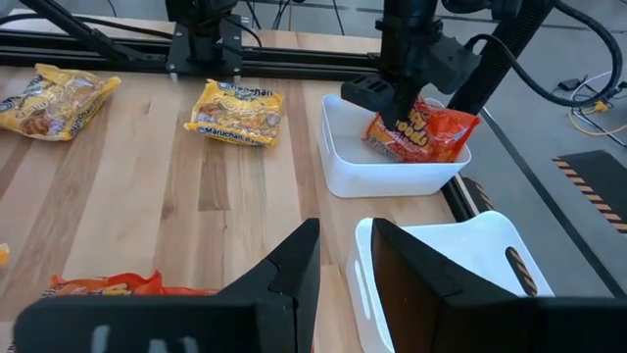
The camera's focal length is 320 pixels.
From the jaws, how far left or right is the red Maruchan chicken packet located at (425, 140)? Measure in cm.
Answer:
14.3 centimetres to the right, more or less.
From the fingertips, how far forward (along the gripper axis) is the red Maruchan chicken packet located at (425, 140)? Measure in cm.
Answer:
35.1 centimetres ahead.
